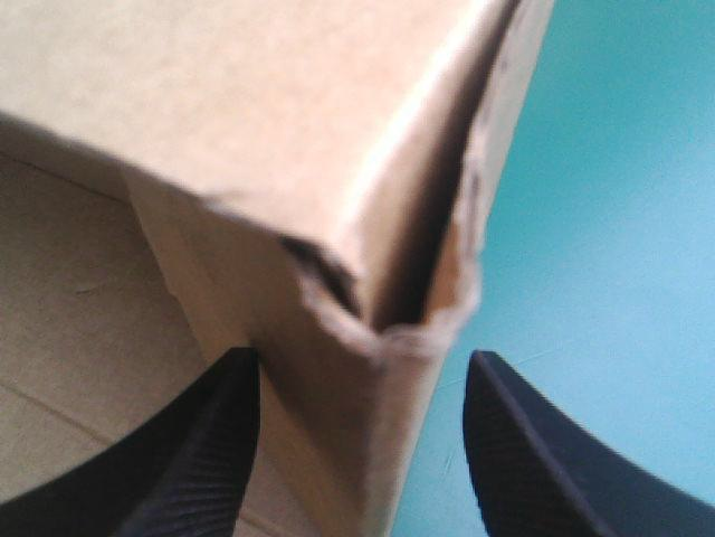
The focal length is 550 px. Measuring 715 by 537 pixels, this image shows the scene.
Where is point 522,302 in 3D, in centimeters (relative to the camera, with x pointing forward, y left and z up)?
(24.7, -7.4, -2.7)

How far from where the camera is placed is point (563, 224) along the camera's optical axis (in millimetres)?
269

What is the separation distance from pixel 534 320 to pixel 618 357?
3.6 cm

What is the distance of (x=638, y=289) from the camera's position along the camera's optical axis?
24.9 cm

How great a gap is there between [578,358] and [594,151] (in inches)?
4.59

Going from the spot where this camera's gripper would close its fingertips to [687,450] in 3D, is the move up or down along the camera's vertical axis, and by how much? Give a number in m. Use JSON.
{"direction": "down", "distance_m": 0.047}

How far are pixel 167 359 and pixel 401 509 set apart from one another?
11.1cm

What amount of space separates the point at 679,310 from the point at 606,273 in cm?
3.3

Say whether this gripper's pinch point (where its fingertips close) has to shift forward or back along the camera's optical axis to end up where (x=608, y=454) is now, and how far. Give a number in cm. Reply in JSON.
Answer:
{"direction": "back", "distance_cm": 4.1}

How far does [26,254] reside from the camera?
259 millimetres

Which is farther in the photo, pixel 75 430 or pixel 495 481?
pixel 75 430

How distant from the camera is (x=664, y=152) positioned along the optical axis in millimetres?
289

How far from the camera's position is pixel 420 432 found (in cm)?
21.8

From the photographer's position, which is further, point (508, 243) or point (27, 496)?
point (508, 243)

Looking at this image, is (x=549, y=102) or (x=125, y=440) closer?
(x=125, y=440)

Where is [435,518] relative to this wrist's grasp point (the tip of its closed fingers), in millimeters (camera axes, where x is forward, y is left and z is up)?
(79, -27, -68)

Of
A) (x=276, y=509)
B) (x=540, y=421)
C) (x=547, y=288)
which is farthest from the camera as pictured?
(x=547, y=288)

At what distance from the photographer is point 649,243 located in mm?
262

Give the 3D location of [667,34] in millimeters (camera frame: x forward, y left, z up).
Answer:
(329, -184, 123)

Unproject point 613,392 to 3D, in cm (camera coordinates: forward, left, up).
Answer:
(22.5, -10.4, -6.0)

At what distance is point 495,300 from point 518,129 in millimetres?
104

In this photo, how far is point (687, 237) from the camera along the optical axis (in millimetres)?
262

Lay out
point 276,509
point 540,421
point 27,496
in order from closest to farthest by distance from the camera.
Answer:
point 27,496, point 540,421, point 276,509

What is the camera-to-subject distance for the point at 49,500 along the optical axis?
6.5 cm

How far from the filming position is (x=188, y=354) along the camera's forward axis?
234 mm

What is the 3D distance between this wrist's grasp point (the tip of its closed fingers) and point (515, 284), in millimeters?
149

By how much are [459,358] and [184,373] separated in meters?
0.115
